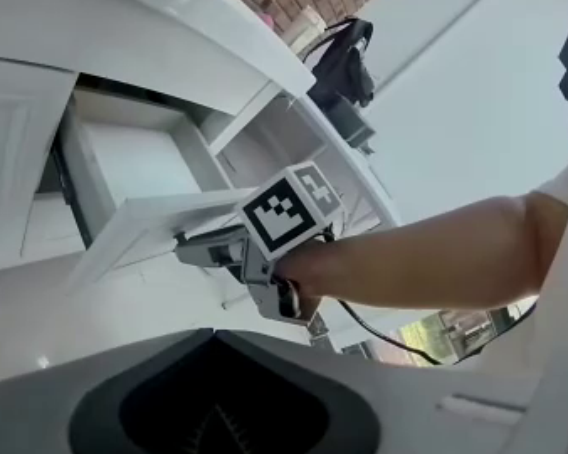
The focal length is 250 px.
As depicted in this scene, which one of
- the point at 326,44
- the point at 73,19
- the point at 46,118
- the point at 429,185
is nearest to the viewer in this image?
the point at 73,19

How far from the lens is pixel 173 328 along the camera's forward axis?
30.63 inches

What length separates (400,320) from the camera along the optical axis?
4.660 ft

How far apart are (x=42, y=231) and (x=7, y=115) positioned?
268 millimetres

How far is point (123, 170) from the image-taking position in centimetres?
31.6

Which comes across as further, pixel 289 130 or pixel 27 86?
pixel 289 130

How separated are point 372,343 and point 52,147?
180.7cm

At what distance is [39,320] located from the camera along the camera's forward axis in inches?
16.28

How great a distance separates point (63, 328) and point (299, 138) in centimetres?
141.4

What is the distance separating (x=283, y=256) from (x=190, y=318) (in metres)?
0.747

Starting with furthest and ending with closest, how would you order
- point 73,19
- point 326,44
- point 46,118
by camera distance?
point 326,44, point 46,118, point 73,19

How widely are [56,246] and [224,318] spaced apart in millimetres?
757

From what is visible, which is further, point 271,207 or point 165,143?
point 165,143

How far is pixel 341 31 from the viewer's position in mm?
896

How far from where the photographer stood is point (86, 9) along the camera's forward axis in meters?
0.124

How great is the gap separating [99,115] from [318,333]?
157.8 centimetres

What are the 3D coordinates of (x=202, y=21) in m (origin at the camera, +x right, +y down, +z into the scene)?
(-0.069, -0.206, 0.197)

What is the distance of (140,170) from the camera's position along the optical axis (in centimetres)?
34.4

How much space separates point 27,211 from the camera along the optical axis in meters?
0.253

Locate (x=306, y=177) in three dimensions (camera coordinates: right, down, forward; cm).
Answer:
(2.3, -4.7, 24.8)

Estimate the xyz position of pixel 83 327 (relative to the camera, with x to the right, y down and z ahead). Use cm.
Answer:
(-50.5, 28.5, 51.2)

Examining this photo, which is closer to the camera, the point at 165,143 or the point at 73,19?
the point at 73,19

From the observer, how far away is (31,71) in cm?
12.7
